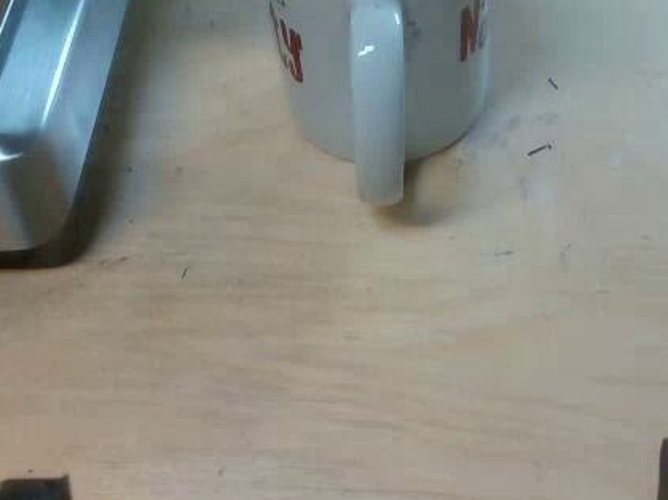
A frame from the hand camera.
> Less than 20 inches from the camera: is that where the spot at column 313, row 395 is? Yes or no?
Yes.
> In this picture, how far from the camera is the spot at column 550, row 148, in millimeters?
Maybe 371 millimeters.
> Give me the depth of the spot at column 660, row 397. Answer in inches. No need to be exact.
That's 12 inches.
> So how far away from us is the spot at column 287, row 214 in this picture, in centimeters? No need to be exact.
It's roughly 36 centimeters from the lens.
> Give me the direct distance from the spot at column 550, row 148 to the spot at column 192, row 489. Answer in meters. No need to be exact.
That's roughly 0.18 meters.
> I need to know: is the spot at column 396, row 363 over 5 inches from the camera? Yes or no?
Yes.
